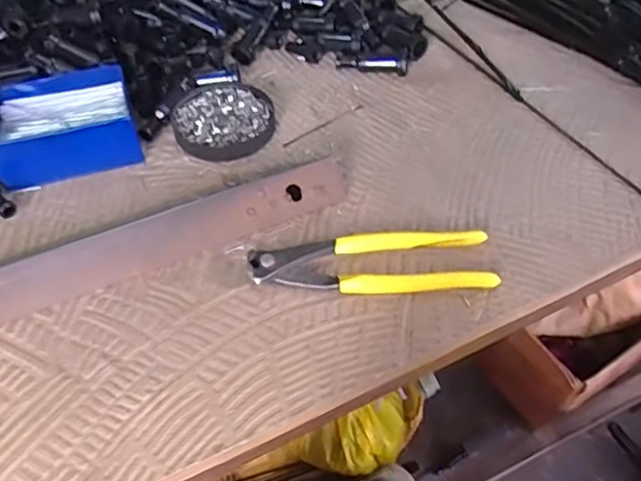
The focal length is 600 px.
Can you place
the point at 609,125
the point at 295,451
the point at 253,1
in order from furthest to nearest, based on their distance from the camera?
the point at 295,451 → the point at 253,1 → the point at 609,125

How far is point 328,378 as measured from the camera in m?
0.364

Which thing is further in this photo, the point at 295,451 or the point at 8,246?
the point at 295,451

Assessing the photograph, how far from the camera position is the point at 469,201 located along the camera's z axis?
18.11 inches

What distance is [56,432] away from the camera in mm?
348

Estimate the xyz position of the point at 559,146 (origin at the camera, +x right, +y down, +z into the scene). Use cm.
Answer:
(19.9, -7.8, 49.7)

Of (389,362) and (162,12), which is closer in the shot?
(389,362)

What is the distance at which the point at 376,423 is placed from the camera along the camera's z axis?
106.4 cm

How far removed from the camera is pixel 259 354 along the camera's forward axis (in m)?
0.378

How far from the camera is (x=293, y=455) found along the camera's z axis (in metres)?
1.098

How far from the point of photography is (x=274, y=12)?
23.20 inches

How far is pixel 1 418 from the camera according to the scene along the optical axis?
13.98 inches

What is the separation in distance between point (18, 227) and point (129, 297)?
11.6 centimetres

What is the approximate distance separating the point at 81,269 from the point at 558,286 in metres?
0.326

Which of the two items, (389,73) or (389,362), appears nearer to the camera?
(389,362)

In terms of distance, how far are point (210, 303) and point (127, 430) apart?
9.6 cm

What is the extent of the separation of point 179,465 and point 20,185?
0.268 meters

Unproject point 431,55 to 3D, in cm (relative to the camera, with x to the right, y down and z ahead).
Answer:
(10.8, -18.0, 58.2)

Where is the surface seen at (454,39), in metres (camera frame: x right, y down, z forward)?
(0.132, -0.198, 0.592)

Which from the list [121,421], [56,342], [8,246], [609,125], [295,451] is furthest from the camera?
[295,451]

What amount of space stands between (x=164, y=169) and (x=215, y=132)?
53 millimetres

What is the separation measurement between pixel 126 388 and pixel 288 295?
11.7 cm

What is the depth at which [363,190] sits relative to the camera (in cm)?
46.8
